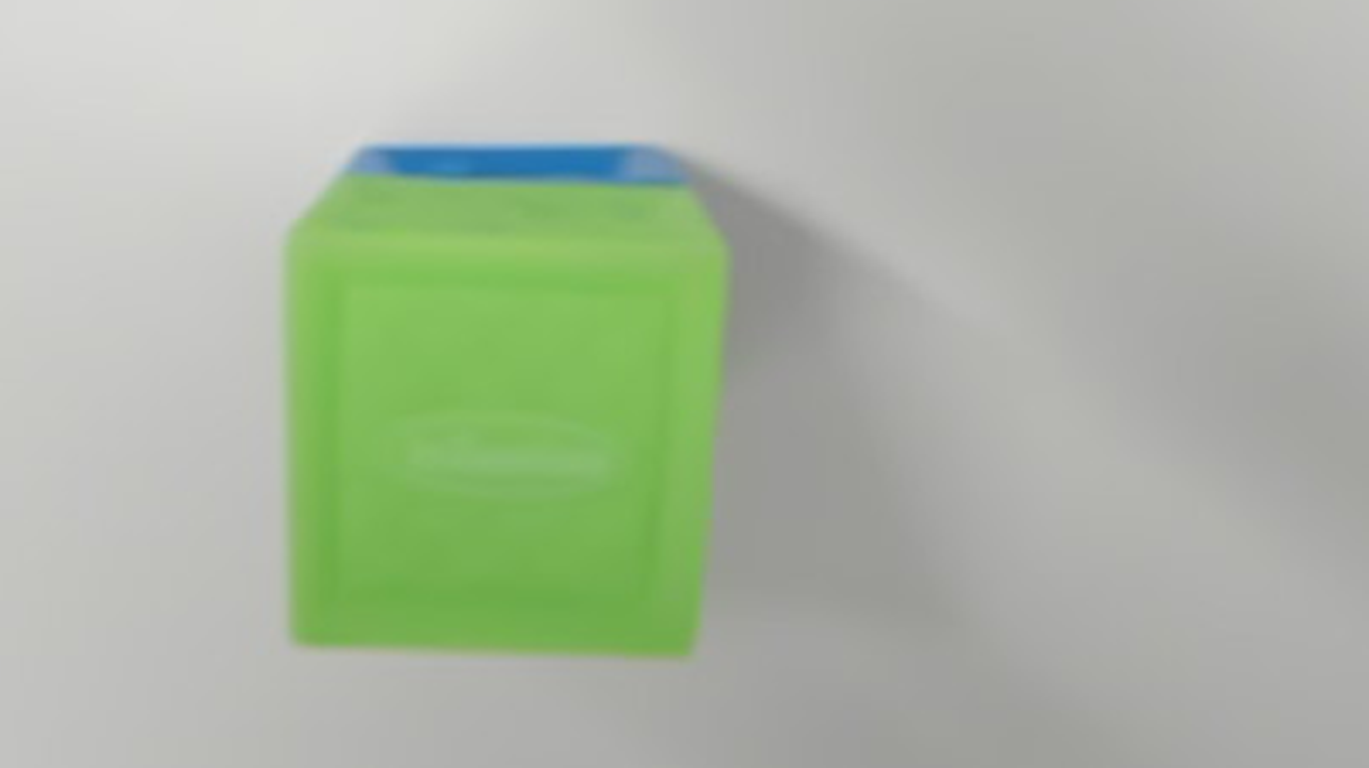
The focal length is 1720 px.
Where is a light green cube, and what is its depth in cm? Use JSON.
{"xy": [503, 308], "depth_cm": 21.0}
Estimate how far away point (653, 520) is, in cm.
21.8
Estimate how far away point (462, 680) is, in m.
0.34
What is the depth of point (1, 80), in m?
0.31
